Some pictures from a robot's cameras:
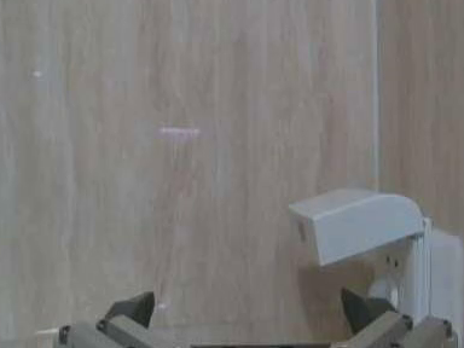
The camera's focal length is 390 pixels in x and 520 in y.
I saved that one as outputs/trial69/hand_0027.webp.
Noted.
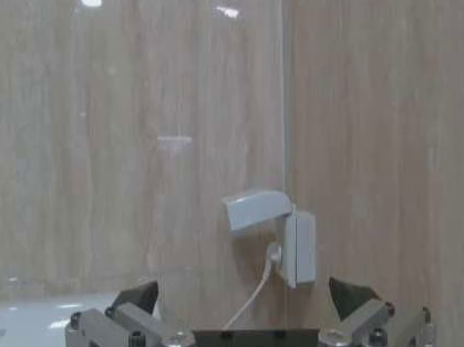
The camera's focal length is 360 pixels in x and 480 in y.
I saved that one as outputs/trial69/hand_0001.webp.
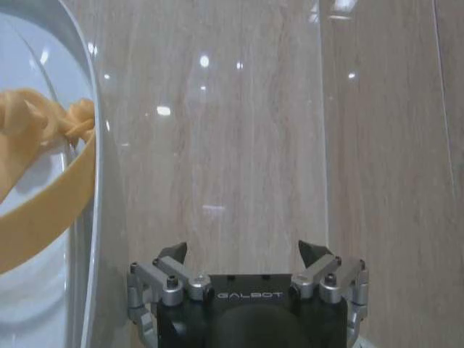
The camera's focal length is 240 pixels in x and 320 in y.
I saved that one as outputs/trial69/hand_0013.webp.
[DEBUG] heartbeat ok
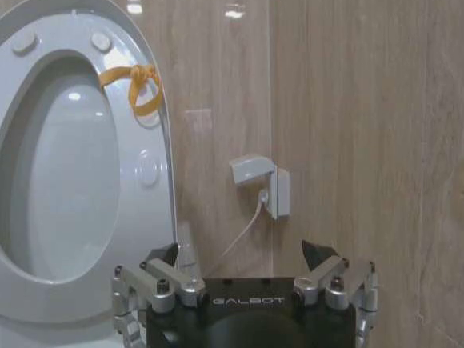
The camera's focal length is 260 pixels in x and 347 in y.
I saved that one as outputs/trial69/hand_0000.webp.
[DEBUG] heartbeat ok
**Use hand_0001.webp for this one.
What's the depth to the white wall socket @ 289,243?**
About 24.4 in

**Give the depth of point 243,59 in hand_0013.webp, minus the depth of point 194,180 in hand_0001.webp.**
-4.0 in

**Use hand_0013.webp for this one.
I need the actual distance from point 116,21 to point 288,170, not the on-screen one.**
About 18.7 in

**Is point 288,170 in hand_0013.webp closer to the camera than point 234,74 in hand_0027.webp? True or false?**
False

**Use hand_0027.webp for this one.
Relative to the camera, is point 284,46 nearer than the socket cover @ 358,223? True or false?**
False

